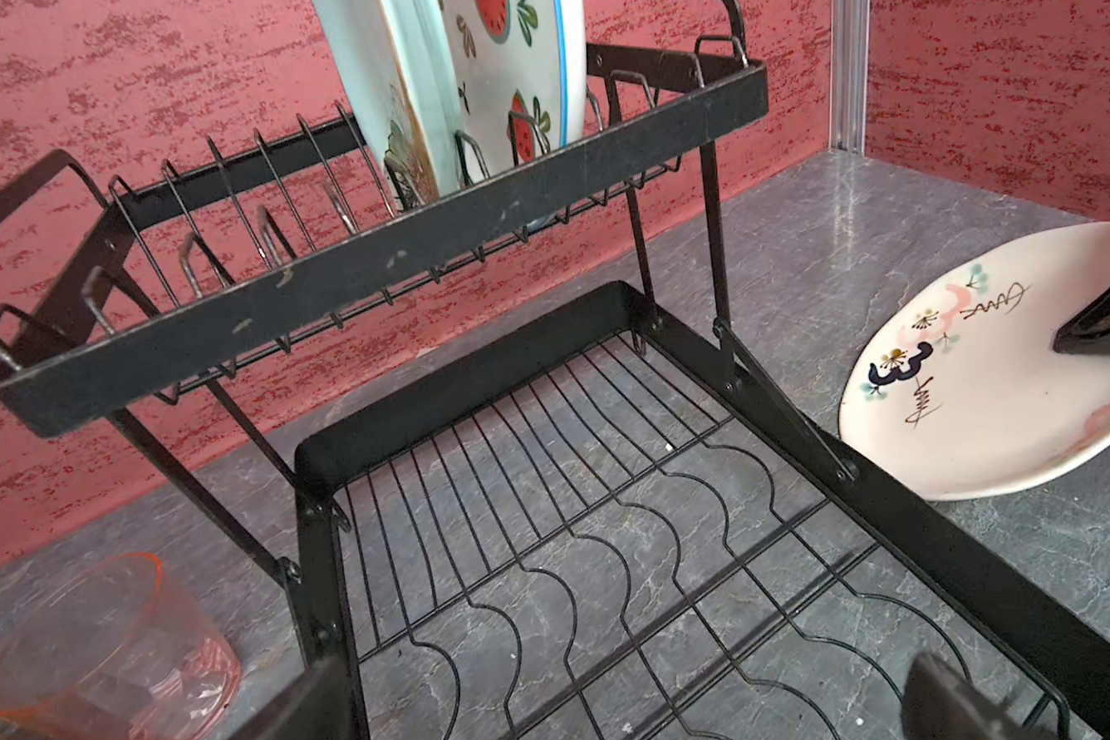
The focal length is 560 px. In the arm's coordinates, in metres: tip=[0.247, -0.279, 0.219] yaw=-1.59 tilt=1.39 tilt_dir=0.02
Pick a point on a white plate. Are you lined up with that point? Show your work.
White plate: at (992, 415)
Going straight down, the gripper lands: below the image
Offset right in the image ≈ 0.195 m
Offset up in the image ≈ 0.207 m
Image right, in the arm's axes = (cos(yaw), sin(yaw)) = (cos(-1.59), sin(-1.59)) = (-0.019, -1.000)
Image up, in the arm's axes = (-sin(yaw), cos(yaw)) = (1.000, -0.019)
Move = offset right × image right + offset up × image up = 0.195 × (-0.019, -1.000) + 0.207 × (1.000, -0.019) = (0.203, -0.199) m
New position = tip + move = (0.247, -0.279) + (0.203, -0.199) = (0.450, -0.478) m
Length of the move = √(0.203² + (-0.199)²) = 0.284 m
Lined up (within 0.02 m)? 0.284 ≥ 0.02, so no
